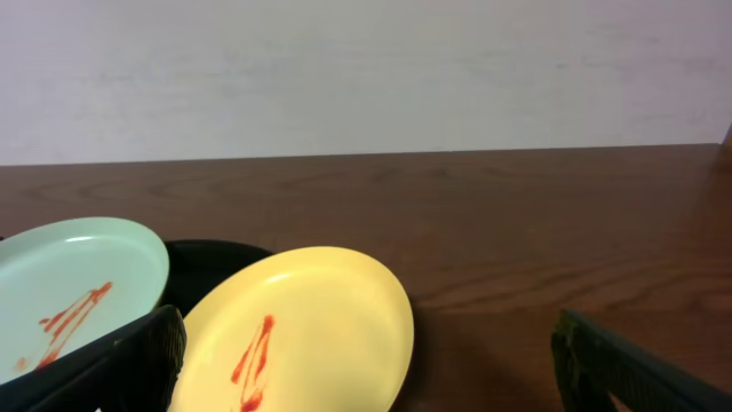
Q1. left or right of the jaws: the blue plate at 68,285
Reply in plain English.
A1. Relative to my fingers, the blue plate at 68,285 is on my left.

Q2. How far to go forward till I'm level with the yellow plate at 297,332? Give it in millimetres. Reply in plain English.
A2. The approach depth from the fingertips to the yellow plate at 297,332 is about 146 millimetres.

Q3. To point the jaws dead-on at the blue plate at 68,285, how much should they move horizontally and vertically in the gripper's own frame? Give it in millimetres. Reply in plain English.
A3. The in-plane displacement from the gripper axis to the blue plate at 68,285 amounts to 270 millimetres to the left and 135 millimetres down.

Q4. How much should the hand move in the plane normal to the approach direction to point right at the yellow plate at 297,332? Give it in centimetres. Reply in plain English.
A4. In the gripper's own frame, pointing the fingers straight at the yellow plate at 297,332 calls for a shift of 5.1 centimetres to the left and 13.6 centimetres down.

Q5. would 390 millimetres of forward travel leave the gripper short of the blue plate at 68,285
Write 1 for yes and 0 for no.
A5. 0

